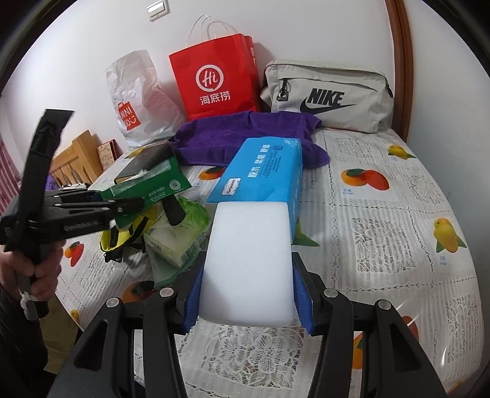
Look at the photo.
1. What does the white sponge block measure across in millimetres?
48
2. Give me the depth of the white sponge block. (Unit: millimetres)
90
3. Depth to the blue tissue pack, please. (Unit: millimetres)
207
